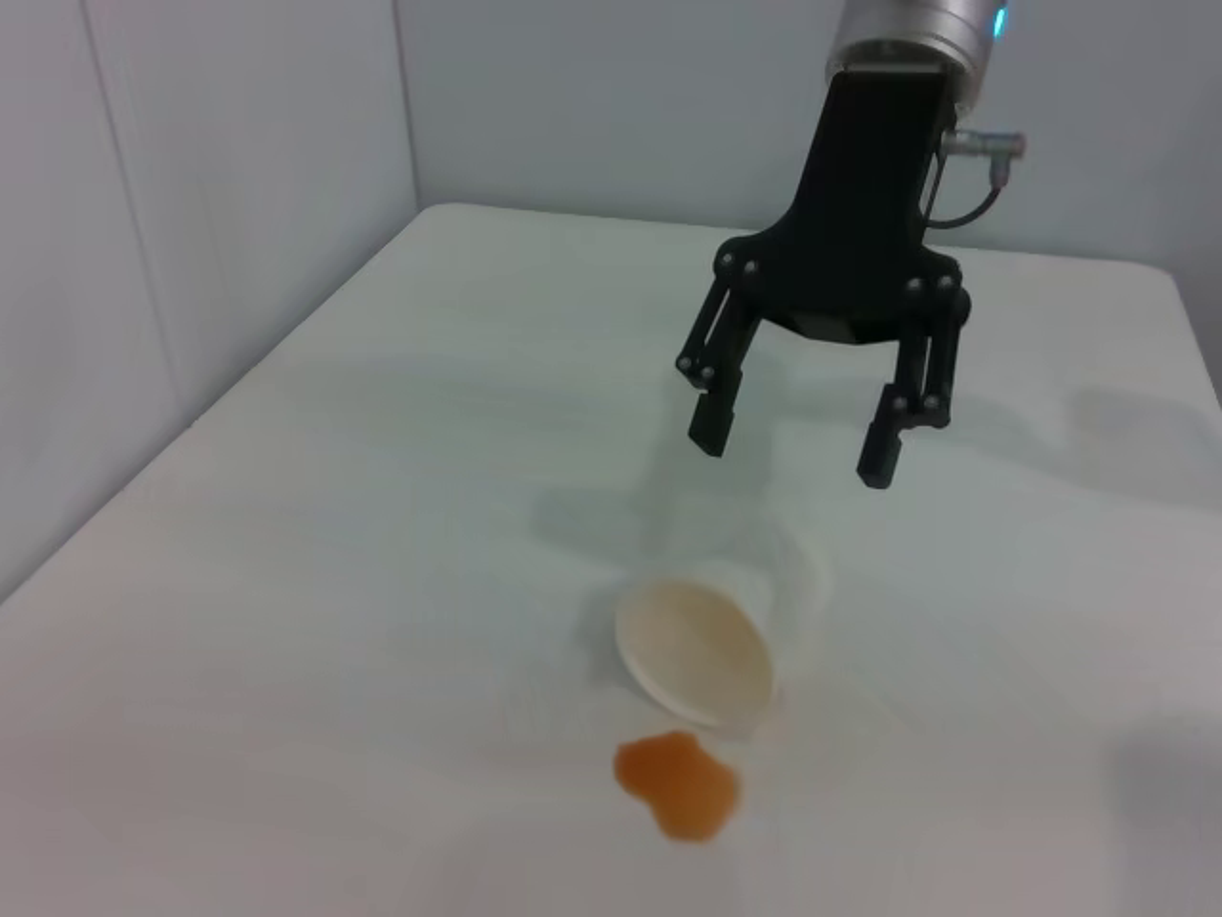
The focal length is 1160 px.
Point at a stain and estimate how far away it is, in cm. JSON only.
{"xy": [690, 791], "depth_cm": 46.4}
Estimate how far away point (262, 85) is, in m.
0.735
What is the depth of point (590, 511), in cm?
62.4
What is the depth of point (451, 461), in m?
0.662
